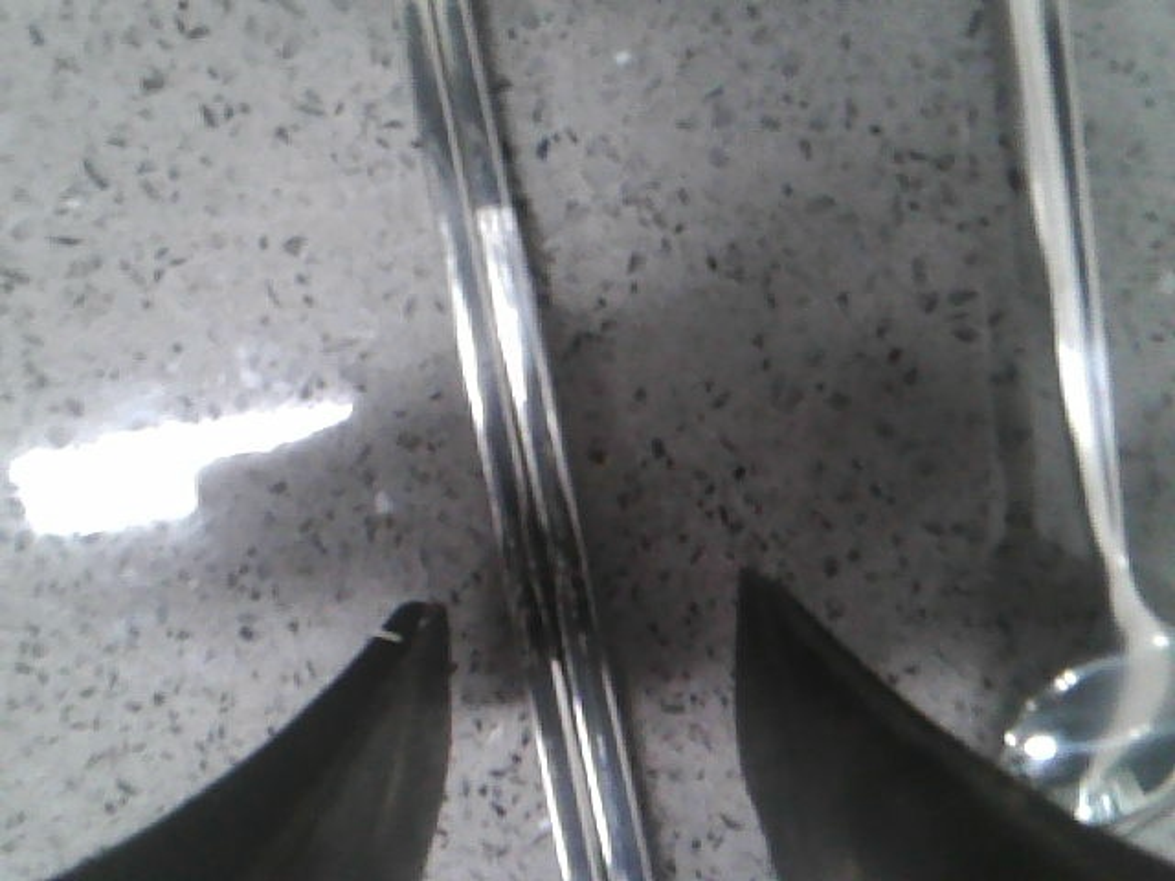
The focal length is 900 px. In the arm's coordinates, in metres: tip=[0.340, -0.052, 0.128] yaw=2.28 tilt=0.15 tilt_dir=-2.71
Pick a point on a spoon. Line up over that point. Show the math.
Spoon: at (1091, 738)
Where the gripper would land: (599, 617)
Error right in the picture ~ 0.077 m
Error up in the picture ~ -0.025 m
Picture right, in the arm's axes = (cos(yaw), sin(yaw)) = (cos(2.28), sin(2.28)) = (-0.651, 0.759)
Picture up, in the arm's axes = (-sin(yaw), cos(yaw)) = (-0.759, -0.651)
Move = error right * picture right + error up * picture up = 0.077 * (-0.651, 0.759) + (-0.025) * (-0.759, -0.651) = (-0.031, 0.075) m
Target = tip + move = (0.340, -0.052) + (-0.031, 0.075) = (0.309, 0.023) m
Length of the move = sqrt((-0.031)**2 + 0.075**2) = 0.081 m
Already lined up (within 0.02 m)? 0.081 >= 0.02, so no
